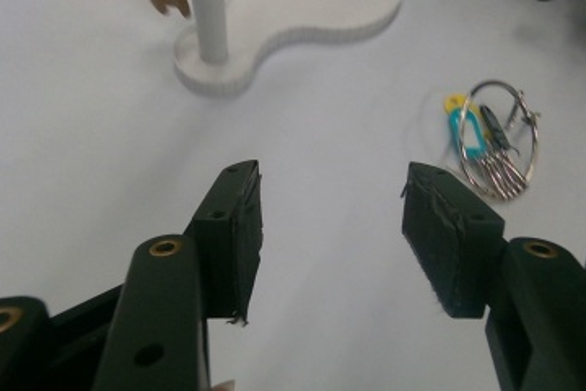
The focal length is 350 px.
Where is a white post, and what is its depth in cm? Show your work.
Position in the image: (209, 44)
Edge pixels: (197, 33), (224, 31)
Apparent span = √((224 − 197)² + (33 − 31)²) = 27 px
Physical span ≈ 1.8 cm
Depth = focal length × physical span ÷ apparent span = 350 × 1.8 ÷ 27 = 23.3 cm
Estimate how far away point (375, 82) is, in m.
0.29
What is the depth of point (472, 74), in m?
0.31
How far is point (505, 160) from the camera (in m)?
0.27
